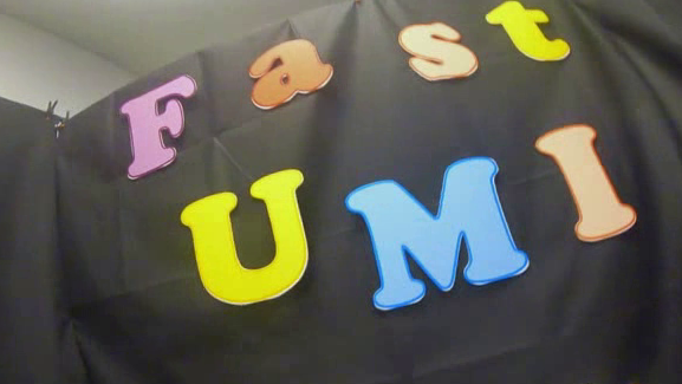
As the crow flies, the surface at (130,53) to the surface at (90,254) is 214 cm.
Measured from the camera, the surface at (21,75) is 150 cm away.
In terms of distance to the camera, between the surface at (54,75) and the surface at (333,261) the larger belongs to the surface at (54,75).
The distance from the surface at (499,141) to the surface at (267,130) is 60 cm.
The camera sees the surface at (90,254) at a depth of 98 cm.
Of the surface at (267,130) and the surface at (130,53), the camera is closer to the surface at (267,130).
